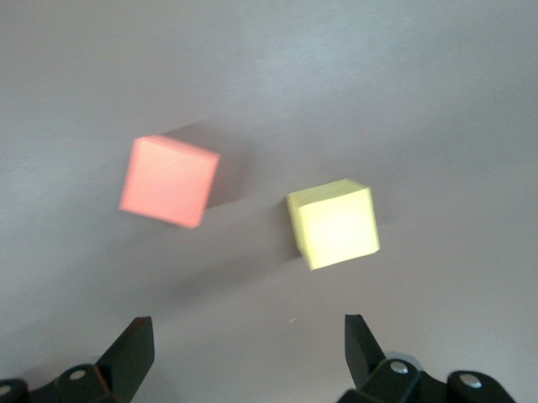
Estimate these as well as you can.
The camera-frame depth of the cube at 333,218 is 286 mm.
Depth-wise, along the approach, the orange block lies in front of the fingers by 111 mm.
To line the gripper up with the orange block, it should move 69 mm to the left and 72 mm up.
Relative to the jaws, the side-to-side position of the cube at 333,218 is 67 mm to the right.
